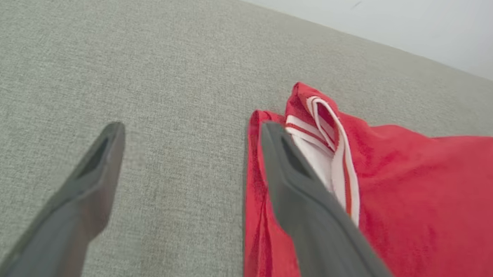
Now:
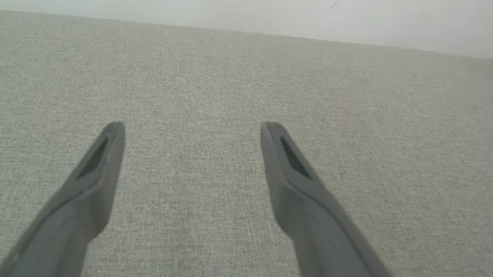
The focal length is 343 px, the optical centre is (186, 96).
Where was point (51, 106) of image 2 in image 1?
[110, 32]
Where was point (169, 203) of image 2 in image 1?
[207, 123]
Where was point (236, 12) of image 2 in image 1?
out of view
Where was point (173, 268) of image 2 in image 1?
[208, 168]
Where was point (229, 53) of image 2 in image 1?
[262, 23]
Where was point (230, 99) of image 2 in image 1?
[261, 58]
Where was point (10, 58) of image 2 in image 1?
out of view
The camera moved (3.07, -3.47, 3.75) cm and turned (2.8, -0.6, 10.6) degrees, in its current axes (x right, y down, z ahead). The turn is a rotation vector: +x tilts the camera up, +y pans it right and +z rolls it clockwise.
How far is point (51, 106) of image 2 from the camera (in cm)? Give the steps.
In image 1: (110, 32)
Lens distortion: small
Corrected for the turn = (110, 32) rotated by (-2.8, 0.6, -10.6) degrees = (105, 64)
Shift in x = 105 - 51 = 54 px
Pixels from centre = 105 - 186 = -81 px
Depth = (focal length × move right - pixels from centre × move ahead) / shift = (343 × 3.07 - (-81) × 3.75) / 54 = (1053.01 - (-303.75)) / 54 = 1356.76 / 54 = 25.1 cm
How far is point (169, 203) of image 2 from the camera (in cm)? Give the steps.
In image 1: (207, 123)
Lens distortion: small
Corrected for the turn = (207, 123) rotated by (-2.8, 0.6, -10.6) degrees = (217, 135)
Shift in y = 135 - 203 = -68 px
Pixels from centre = 135 - 96 = 39 px
Depth = (focal length × move down - pixels from centre × move ahead) / shift = (343 × (-3.47) - 39 × 3.75) / (-68) = (-1190.21 - 146.25) / (-68) = -1336.46 / (-68) = 19.7 cm
